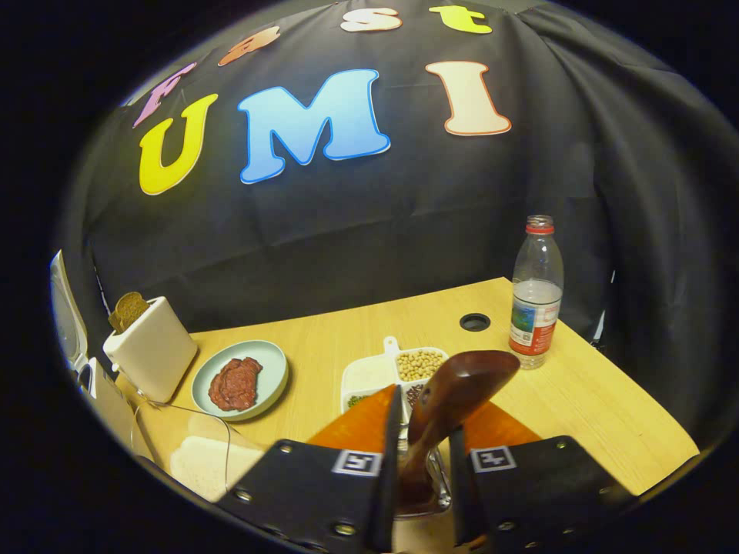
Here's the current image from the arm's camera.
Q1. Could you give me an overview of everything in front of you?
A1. A light wooden table stands before a black cloth backdrop decorated with large colourful letters. On it are a white toaster with bread, a round plate of dark red food, a white divided tray holding beans and other ingredients, and a clear bottle with a label. In the foreground, gripper fingers with orange parts and black-and-white markers are around a glossy brown handle.

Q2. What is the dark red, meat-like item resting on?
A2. A pale green round plate

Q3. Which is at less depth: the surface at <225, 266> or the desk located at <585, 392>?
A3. The desk located at <585, 392> is nearer.

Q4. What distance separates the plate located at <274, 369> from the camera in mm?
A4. I'd estimate 359 mm.

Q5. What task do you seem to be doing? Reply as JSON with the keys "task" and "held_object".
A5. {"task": "handling a utensil in a food preparation setup", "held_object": "glossy dark brown handle"}

